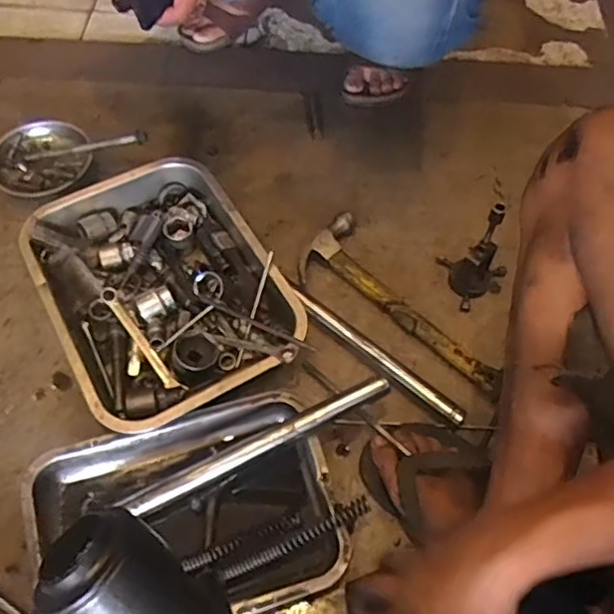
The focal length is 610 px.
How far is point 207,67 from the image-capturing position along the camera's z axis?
1112mm

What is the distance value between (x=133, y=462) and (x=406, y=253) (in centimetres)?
46.6

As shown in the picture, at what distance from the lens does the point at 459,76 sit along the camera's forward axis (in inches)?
42.53

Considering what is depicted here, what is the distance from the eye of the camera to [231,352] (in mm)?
766

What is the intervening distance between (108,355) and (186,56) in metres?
0.648

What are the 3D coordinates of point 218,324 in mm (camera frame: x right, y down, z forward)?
(-114, 23, 786)

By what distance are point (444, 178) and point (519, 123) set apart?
0.246 m

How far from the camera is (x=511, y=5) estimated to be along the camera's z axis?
1256 mm

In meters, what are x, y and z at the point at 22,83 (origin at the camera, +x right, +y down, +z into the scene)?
(-0.518, -0.407, 1.104)

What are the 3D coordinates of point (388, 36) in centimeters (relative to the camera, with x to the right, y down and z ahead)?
(9.8, -32.6, 73.2)

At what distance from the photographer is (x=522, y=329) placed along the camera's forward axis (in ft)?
1.633

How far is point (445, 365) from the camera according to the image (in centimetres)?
77.6

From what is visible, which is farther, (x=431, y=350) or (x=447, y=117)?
(x=447, y=117)

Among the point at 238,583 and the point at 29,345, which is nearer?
the point at 238,583

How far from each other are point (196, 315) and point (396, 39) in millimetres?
418

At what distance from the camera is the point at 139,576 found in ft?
0.727

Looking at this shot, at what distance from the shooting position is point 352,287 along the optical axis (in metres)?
0.832

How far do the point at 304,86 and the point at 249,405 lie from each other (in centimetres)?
63.2

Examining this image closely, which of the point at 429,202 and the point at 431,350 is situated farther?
the point at 429,202

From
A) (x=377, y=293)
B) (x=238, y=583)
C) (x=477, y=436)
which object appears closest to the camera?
(x=238, y=583)

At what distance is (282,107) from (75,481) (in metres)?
0.694

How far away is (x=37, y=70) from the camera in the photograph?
44.14 inches

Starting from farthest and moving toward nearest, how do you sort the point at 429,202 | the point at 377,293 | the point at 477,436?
the point at 429,202
the point at 377,293
the point at 477,436
